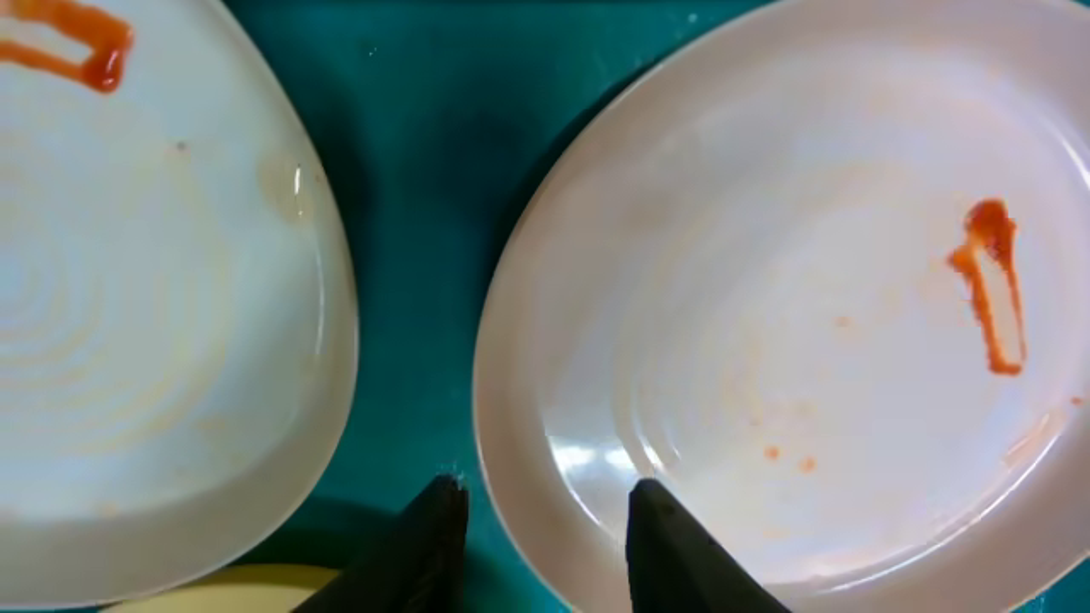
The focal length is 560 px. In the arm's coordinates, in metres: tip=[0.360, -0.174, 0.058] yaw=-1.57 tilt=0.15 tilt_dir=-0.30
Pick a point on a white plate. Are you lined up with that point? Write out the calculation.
White plate: pixel (733, 351)
Where the gripper would land: (535, 375)
Offset right in the picture ≈ 0.054 m
Offset up in the picture ≈ 0.005 m
Picture right, in the arm's axes = (cos(yaw), sin(yaw)) = (cos(-1.57), sin(-1.57)) = (0.001, -1.000)
Picture up, in the arm's axes = (-sin(yaw), cos(yaw)) = (1.000, 0.001)
Move = offset right · picture right + offset up · picture up = 0.054 · (0.001, -1.000) + 0.005 · (1.000, 0.001) = (0.005, -0.054) m
Goal = tip + move = (0.360, -0.174) + (0.005, -0.054) = (0.365, -0.228) m
Distance to move = √(0.005² + (-0.054)²) = 0.054 m
Lined up (within 0.02 m)? 0.054 ≥ 0.02, so no
